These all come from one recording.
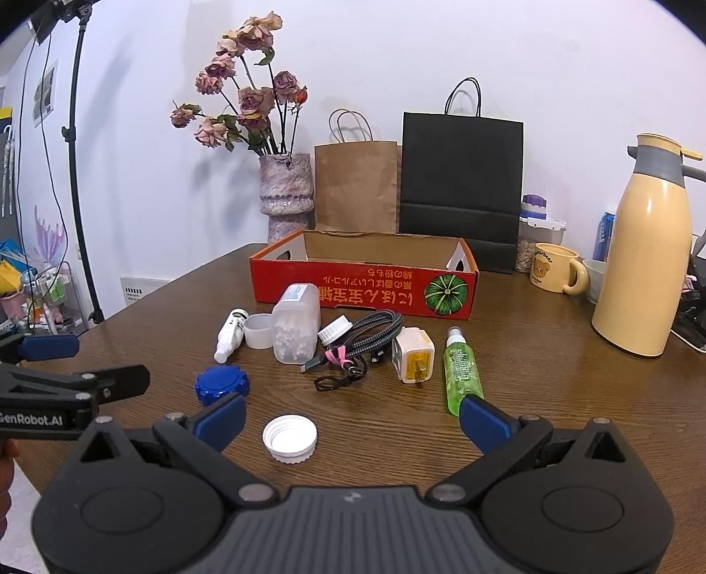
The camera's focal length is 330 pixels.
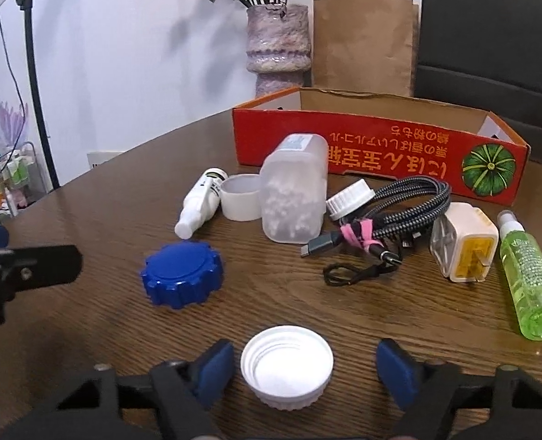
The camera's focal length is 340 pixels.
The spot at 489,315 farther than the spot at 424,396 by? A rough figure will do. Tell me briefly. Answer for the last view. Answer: The spot at 489,315 sits 10 cm further back.
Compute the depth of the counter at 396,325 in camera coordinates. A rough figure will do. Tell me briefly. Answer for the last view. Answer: Around 17 cm.
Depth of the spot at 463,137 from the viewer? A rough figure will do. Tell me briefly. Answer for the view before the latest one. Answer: Estimated at 56 cm.
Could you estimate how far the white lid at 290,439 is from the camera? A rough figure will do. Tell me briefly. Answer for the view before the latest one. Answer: 24 cm, roughly.
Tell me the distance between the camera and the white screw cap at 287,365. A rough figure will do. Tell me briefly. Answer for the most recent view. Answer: Estimated at 14 cm.
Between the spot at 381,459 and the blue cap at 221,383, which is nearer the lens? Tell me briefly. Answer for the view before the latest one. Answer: The spot at 381,459, it seems.
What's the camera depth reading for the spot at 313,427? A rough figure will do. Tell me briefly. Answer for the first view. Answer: 24 cm from the camera.
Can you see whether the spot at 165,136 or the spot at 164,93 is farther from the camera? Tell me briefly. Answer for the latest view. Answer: Probably the spot at 164,93.
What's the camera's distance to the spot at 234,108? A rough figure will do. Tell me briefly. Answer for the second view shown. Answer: Looks like 38 cm.
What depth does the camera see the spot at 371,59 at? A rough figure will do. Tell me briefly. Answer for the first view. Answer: Maybe 62 cm.
